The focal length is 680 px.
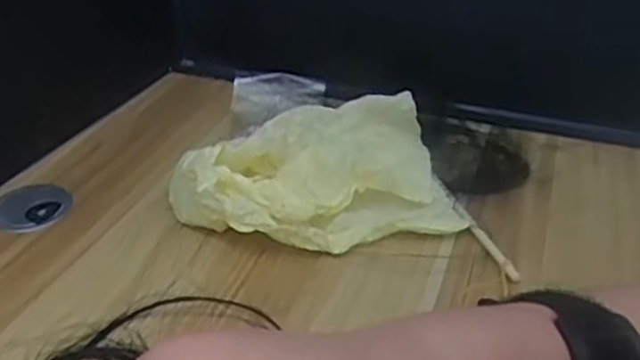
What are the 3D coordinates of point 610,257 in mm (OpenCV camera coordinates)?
(212, 56, 496)

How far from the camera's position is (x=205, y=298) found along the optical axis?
0.42m

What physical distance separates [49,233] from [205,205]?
130 mm

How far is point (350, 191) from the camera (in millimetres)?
478

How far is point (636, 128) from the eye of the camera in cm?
59.0

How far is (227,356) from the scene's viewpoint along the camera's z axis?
0.492 feet

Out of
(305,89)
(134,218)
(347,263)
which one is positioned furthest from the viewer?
(305,89)

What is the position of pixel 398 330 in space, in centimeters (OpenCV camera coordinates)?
(2.3, 4.4, 19.7)

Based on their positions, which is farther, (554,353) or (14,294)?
(14,294)

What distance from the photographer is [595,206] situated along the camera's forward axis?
526 millimetres

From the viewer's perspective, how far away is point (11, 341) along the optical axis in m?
0.39

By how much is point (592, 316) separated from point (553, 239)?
0.25 metres

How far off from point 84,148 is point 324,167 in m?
0.24

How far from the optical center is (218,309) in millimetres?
414

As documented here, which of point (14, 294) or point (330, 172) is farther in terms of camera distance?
point (330, 172)

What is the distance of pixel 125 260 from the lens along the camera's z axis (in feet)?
1.50

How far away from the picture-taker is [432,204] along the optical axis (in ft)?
1.62

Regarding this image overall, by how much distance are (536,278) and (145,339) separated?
262 mm

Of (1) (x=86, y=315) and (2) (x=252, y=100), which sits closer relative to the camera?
(1) (x=86, y=315)

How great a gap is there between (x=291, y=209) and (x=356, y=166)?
6.1cm

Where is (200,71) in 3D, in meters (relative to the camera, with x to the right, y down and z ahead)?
(-0.131, -0.118, 0.741)

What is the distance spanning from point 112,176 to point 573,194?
1.189 feet

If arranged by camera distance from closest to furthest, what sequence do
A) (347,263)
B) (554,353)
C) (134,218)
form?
1. (554,353)
2. (347,263)
3. (134,218)
